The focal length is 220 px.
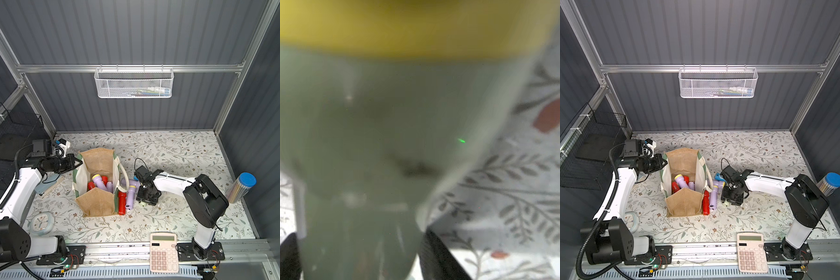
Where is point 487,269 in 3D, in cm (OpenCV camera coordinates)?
(2.7, 5.2, 10.9)

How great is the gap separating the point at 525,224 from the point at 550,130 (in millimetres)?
37

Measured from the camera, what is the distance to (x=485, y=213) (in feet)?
0.297

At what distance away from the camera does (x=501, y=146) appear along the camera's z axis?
0.075 metres

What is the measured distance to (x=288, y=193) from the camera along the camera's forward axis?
9.0 centimetres

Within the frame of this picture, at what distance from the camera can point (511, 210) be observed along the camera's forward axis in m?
0.089

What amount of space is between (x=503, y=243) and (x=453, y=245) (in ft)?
0.061

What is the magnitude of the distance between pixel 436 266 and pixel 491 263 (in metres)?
0.030

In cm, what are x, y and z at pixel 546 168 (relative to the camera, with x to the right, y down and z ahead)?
(3.6, 0.7, 7.9)

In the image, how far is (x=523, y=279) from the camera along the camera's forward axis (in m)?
0.110

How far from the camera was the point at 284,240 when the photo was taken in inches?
3.05

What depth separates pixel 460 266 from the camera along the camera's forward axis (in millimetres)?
84

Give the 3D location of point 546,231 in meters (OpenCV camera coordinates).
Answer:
(0.042, 0.030, 0.094)

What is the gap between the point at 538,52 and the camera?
6.0cm

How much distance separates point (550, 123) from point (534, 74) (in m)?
0.015

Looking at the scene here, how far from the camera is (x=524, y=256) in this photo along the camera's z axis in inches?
4.02

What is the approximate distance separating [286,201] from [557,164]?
4.12 inches
